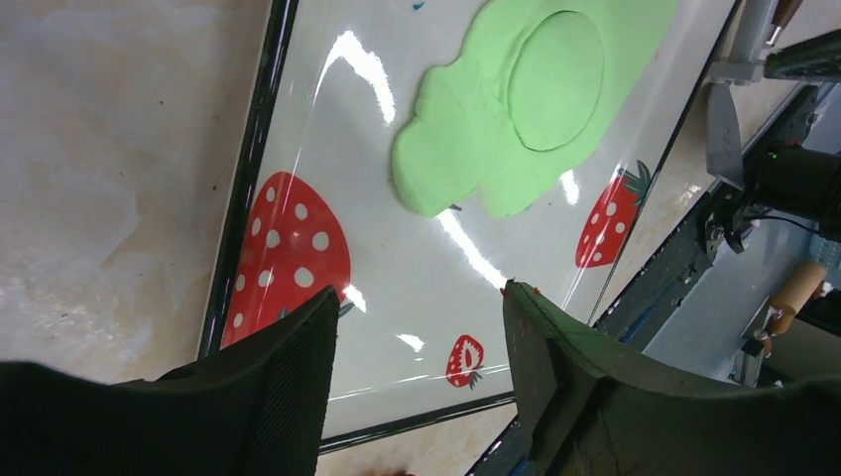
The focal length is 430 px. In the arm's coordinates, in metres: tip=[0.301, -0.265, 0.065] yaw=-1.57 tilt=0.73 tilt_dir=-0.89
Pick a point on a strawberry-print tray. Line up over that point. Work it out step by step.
Strawberry-print tray: at (322, 230)
Spot straight below the gripper: (363, 243)
Error right in the picture ≈ -0.018 m
Error up in the picture ≈ 0.011 m
Picture right, in the arm's axes = (cos(yaw), sin(yaw)) = (cos(-1.57), sin(-1.57)) = (0.001, -1.000)
Picture up, in the arm's axes = (-sin(yaw), cos(yaw)) = (1.000, 0.001)
Move = error right * picture right + error up * picture up = -0.018 * (0.001, -1.000) + 0.011 * (1.000, 0.001) = (0.011, 0.018) m
Goal = tip + move = (0.301, -0.265) + (0.011, 0.018) = (0.312, -0.247) m
Distance to move = sqrt(0.011^2 + 0.018^2) = 0.021 m
Already lined up (within 0.02 m)? 0.021 >= 0.02, so no
